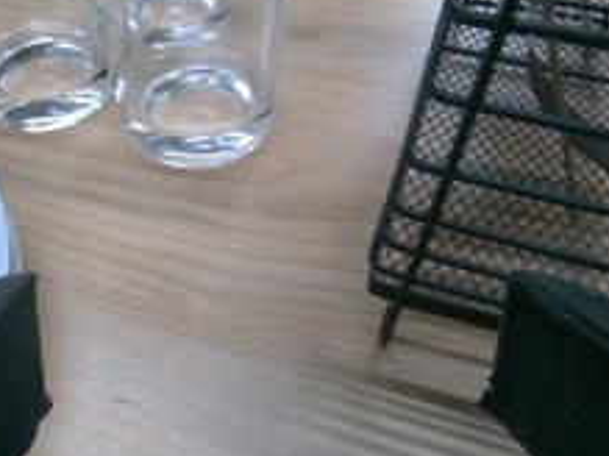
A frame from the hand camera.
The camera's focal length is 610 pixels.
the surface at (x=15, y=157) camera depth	23.7 centimeters
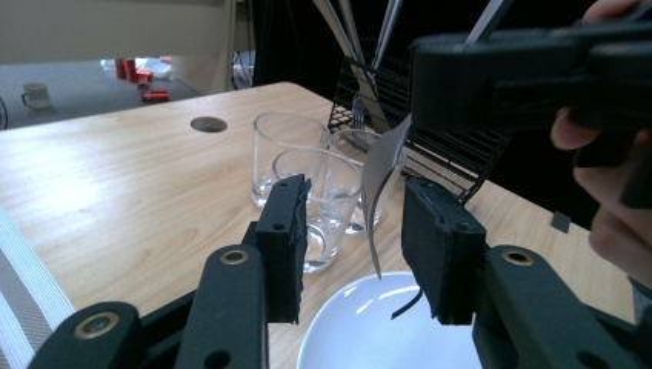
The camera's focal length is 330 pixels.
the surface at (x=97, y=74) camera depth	204.0 centimeters
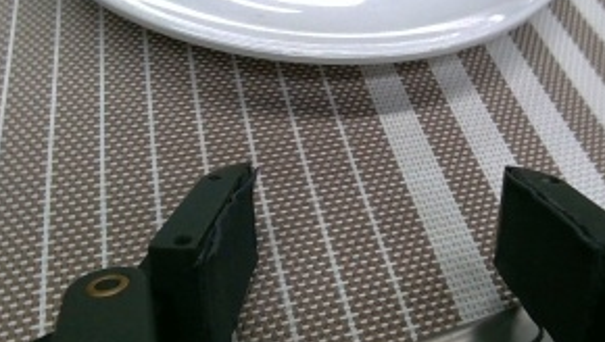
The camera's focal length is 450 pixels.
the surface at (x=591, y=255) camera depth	6.3 centimeters
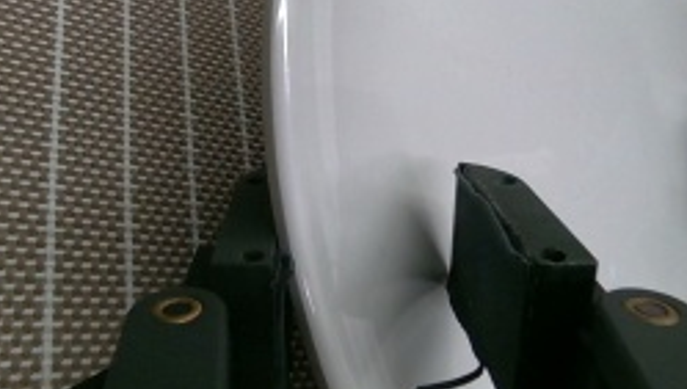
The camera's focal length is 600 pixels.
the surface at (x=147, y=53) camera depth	12.2 centimeters
